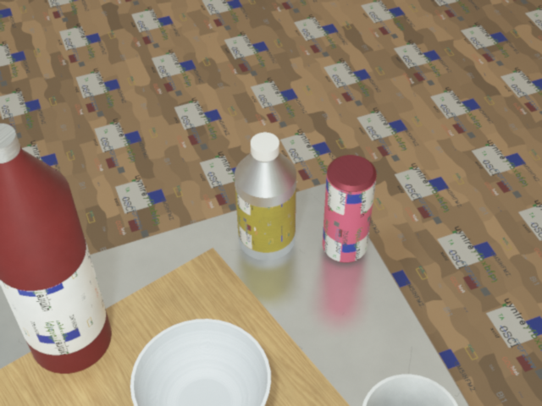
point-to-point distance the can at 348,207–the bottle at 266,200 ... 8.8 cm.
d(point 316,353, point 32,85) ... 156.8 cm.
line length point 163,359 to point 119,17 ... 173.1 cm.
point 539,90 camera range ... 218.6 cm.
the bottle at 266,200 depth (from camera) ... 88.8 cm.
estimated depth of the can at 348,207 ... 88.7 cm.
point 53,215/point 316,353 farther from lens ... Point 316,353.
